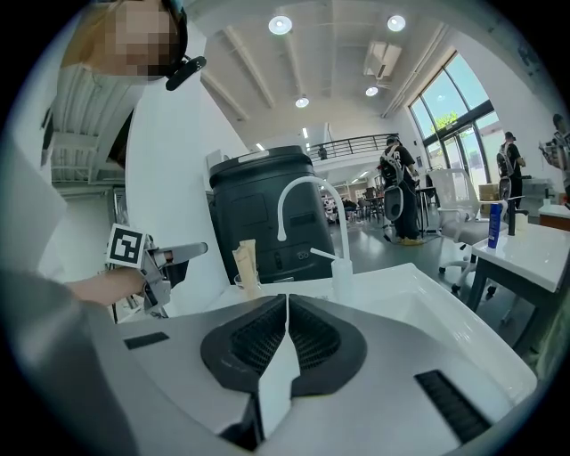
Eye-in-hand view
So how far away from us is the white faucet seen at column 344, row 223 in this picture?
about 315 mm
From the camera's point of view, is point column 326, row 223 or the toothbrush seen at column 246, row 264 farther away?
point column 326, row 223
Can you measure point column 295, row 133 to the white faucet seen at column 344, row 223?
about 6121 mm
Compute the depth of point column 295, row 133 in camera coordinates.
about 4925 mm
